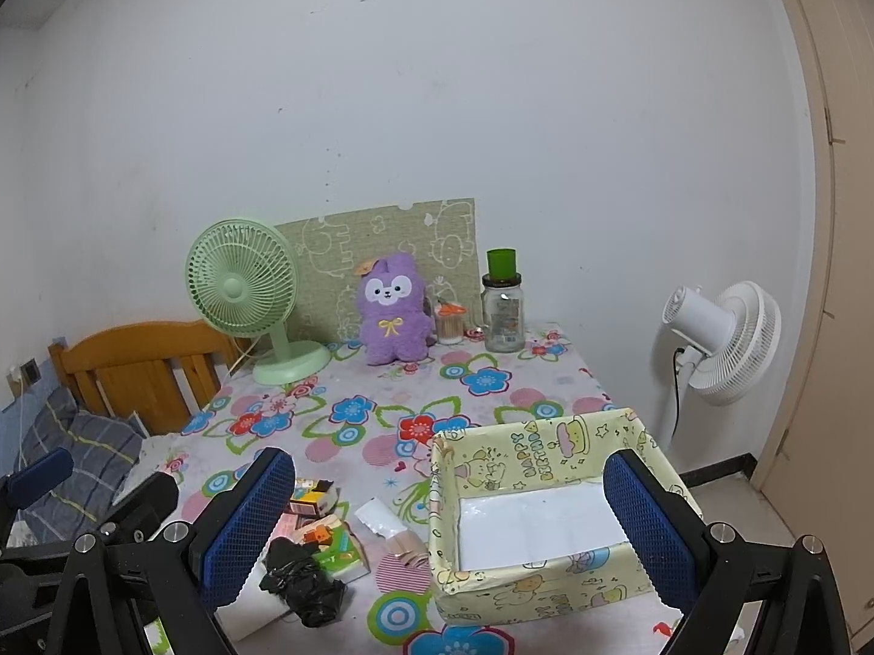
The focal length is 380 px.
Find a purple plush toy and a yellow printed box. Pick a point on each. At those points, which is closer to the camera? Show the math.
Purple plush toy: at (395, 327), depth ≈ 68.7 cm
Yellow printed box: at (540, 456), depth ≈ 34.6 cm
Comparison: 34.6 < 68.7
Answer: yellow printed box
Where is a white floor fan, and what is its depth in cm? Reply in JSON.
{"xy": [732, 333], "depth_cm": 62.5}
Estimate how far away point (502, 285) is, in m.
0.653
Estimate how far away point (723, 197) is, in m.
0.703
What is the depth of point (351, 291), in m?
0.799
